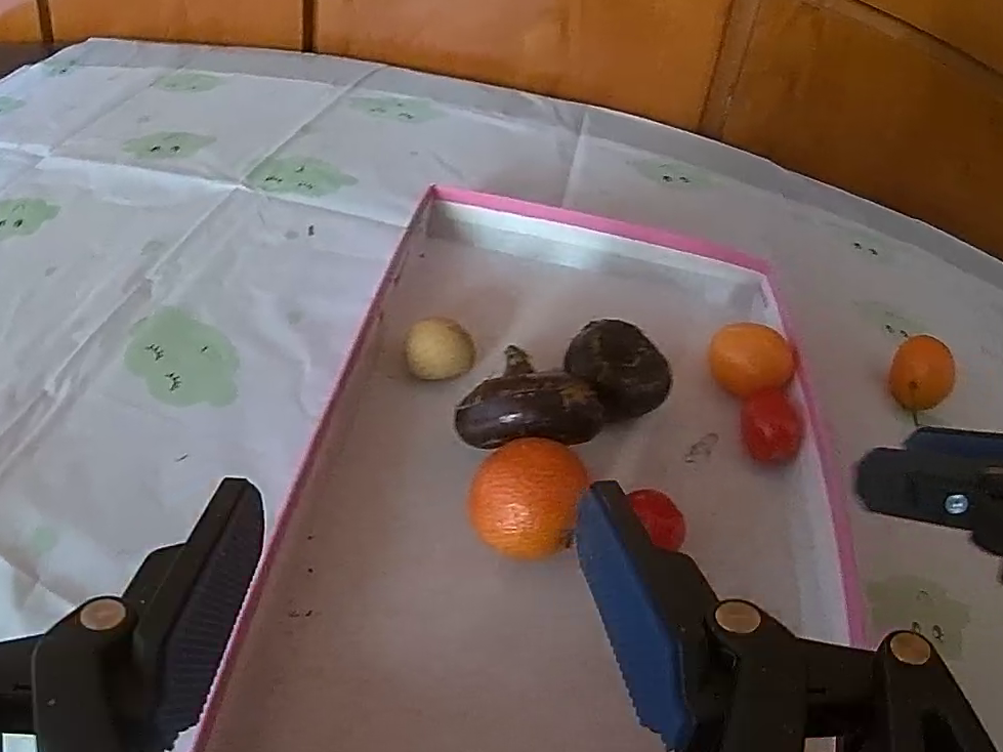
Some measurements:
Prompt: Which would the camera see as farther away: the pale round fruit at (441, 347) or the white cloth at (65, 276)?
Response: the white cloth

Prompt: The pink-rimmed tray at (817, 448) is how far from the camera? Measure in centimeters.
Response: 21.4 cm

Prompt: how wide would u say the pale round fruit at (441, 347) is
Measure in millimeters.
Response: 28 mm

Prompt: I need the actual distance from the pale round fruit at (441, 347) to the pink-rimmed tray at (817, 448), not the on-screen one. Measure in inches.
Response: 6.3 in

